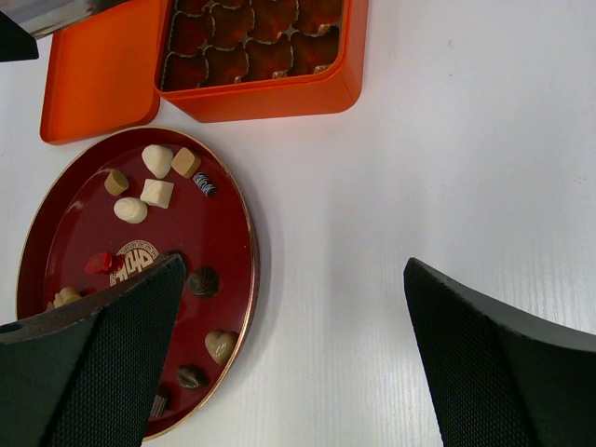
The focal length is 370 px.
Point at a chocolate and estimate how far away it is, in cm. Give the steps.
Position in the image: (191, 377)
Edges: (177, 377), (205, 377)
Size in pixels = 205 − 177 = 28 px
Real size ≈ 2.5 cm
Distance = focal length × real size / size in pixels = 370 × 2.5 / 28 = 33.0 cm
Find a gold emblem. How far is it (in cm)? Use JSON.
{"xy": [140, 253], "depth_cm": 37.5}
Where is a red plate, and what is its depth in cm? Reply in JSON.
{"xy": [75, 225], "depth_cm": 42.0}
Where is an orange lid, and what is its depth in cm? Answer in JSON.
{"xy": [100, 90], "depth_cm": 44.9}
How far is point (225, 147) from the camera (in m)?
0.36
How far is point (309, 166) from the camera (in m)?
0.32
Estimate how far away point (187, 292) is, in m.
0.34
